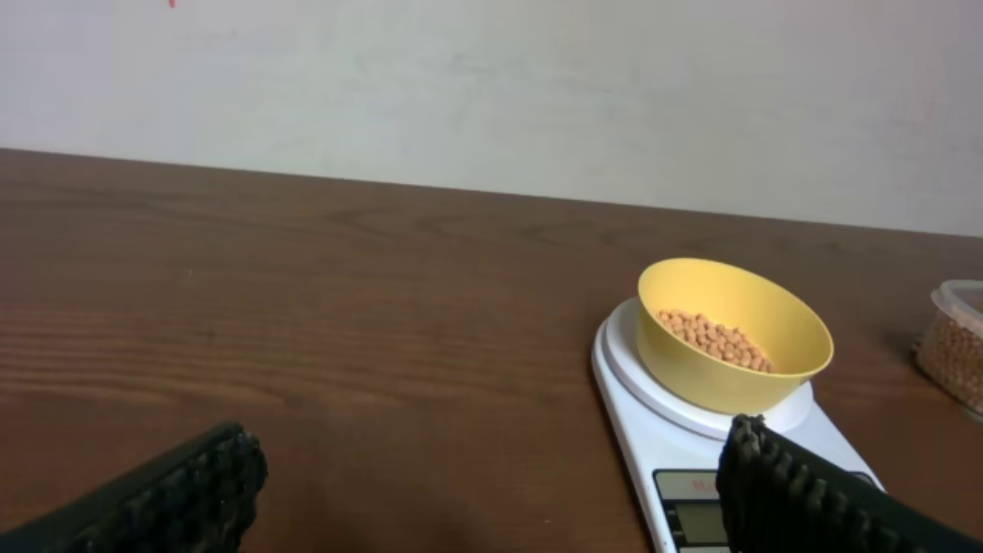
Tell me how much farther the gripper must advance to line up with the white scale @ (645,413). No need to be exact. 7 in or so.
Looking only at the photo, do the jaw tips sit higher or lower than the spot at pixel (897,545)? In the photo, the jaw tips appear higher than the spot at pixel (897,545).
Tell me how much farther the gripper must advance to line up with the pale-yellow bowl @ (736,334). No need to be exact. 9 in or so.
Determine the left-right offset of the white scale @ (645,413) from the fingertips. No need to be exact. It comes to 4 in to the right.
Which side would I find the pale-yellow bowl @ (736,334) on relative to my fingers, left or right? Right for the pale-yellow bowl @ (736,334).
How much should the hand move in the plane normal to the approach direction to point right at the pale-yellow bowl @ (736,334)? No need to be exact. You'd move 7 in to the right and 5 in down.
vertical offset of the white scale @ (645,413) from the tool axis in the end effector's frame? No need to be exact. In the tool frame, the vertical correction needed to align with the white scale @ (645,413) is 5 in down.
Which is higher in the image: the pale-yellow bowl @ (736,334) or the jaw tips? In the image, the pale-yellow bowl @ (736,334) appears higher than the jaw tips.
